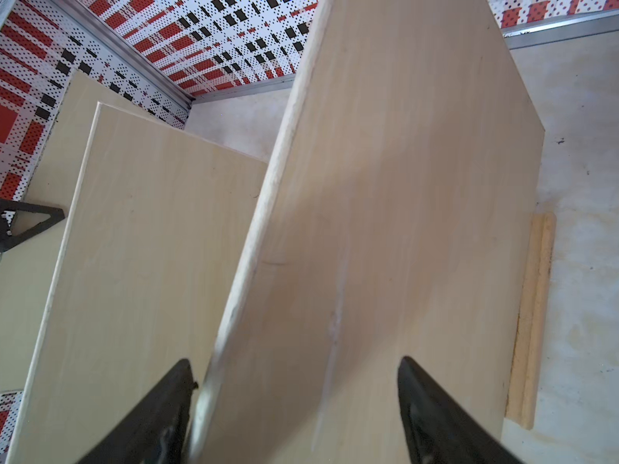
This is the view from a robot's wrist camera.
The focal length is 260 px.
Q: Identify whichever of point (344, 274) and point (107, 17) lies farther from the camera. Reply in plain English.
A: I'd go with point (107, 17).
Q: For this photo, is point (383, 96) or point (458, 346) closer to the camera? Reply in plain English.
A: That's point (383, 96).
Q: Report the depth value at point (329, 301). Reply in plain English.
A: About 11.2 centimetres from the camera.
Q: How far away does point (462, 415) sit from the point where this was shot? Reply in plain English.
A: That's 7.3 centimetres.
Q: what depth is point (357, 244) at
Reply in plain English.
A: Approximately 12.2 centimetres.
